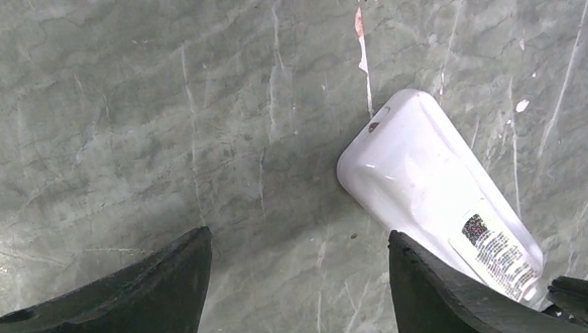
point (x=11, y=255) compared to point (x=368, y=121), nearer	Point (x=11, y=255).
camera range to point (x=239, y=158)	15.9 centimeters.
estimated depth of point (x=91, y=214)	14.4 centimeters.
